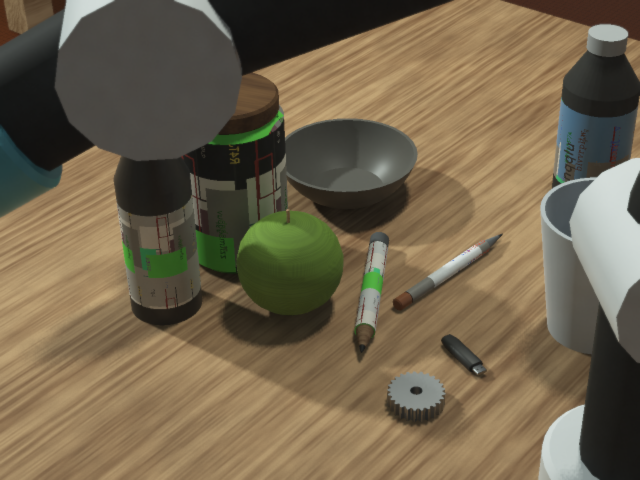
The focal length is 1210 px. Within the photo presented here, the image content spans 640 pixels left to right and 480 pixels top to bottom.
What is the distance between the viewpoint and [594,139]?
3.114 feet

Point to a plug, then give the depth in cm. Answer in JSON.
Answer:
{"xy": [463, 354], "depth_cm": 82.9}

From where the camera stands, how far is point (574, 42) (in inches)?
48.63

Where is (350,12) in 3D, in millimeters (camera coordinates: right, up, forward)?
(13, 96, 509)

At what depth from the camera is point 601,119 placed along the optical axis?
3.078 ft

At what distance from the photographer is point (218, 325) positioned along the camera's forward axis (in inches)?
34.33

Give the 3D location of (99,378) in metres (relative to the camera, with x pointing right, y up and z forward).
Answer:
(-0.151, -0.095, 0.828)

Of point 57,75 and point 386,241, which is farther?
point 386,241

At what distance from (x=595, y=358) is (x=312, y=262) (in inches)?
9.44

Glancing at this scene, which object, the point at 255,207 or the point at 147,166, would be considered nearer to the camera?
the point at 147,166

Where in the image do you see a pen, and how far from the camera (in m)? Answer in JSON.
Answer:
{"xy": [444, 273], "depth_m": 0.903}

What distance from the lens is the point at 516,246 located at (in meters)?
0.945

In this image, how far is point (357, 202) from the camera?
0.961 metres

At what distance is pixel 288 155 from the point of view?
1.013 m

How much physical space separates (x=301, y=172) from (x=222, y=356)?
0.229 m

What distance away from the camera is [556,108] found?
1123 mm

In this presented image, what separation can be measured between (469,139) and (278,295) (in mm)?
316

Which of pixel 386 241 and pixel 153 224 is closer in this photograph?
pixel 153 224

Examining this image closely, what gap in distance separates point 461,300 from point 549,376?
9.9cm
